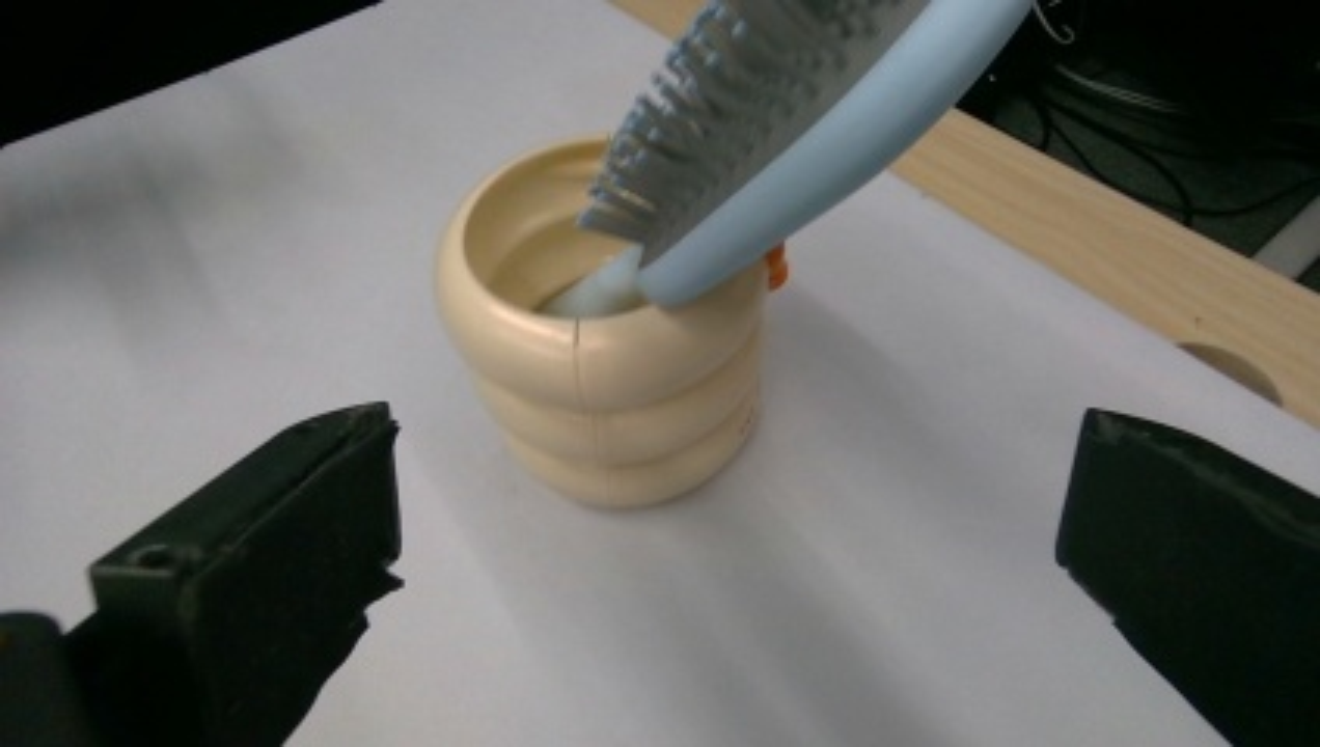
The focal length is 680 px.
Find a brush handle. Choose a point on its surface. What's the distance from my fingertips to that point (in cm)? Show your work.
Where the fingertips would meet: at (712, 412), depth ≈ 11.2 cm
Brush handle: at (910, 88), depth ≈ 9.9 cm
Ahead = object depth - fingertip depth = 9.9 - 11.2 = -1.3 cm
Right of the fingertips ≈ 2.8 cm
Down from the fingertips ≈ -4.8 cm
Total distance = √(ahead² + right² + down²) = √((-1.3)² + 2.8² + (-4.8)²) = 5.7 cm
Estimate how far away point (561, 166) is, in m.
0.225
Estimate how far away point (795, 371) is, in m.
0.281
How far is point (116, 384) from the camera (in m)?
0.305
